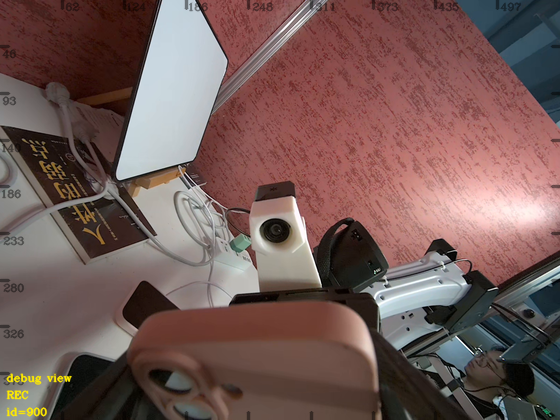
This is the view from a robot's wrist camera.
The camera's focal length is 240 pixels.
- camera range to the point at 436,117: 75.6 cm
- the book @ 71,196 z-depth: 31.0 cm
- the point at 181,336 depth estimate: 6.5 cm
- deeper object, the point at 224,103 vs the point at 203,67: The point at 224,103
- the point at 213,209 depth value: 75.1 cm
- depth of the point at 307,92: 78.6 cm
